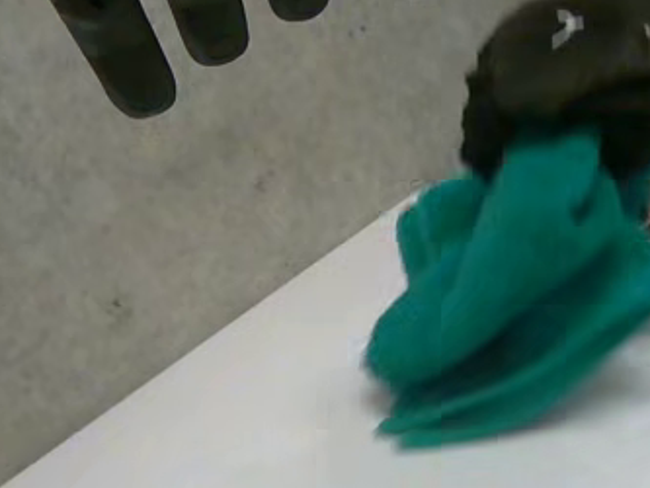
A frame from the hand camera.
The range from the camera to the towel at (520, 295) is 38.1 centimeters.
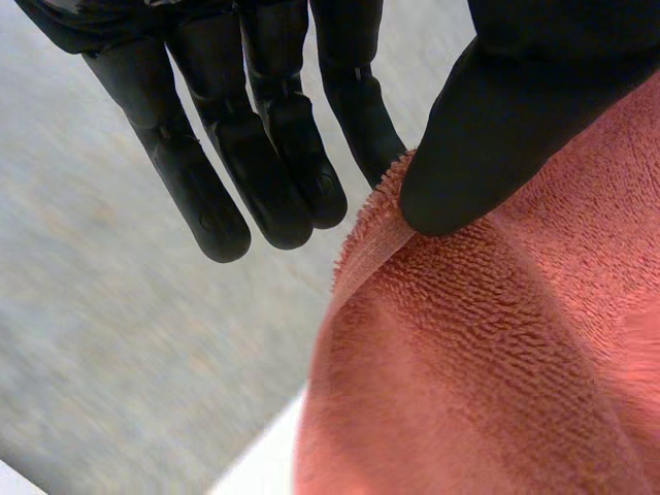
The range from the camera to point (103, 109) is 56.7 centimeters.
